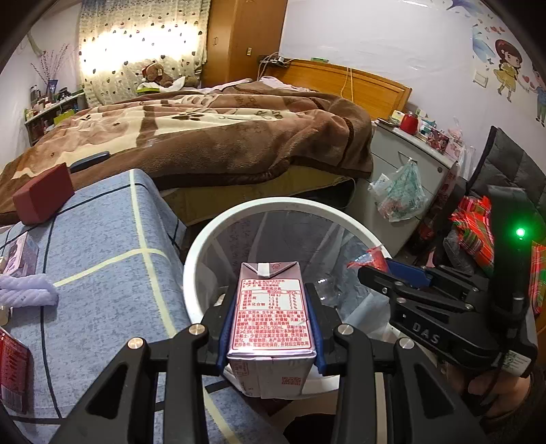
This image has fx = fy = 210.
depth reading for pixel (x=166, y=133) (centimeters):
58
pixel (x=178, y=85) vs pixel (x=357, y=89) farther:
pixel (x=178, y=85)
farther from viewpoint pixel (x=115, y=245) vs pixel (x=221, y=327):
pixel (x=115, y=245)
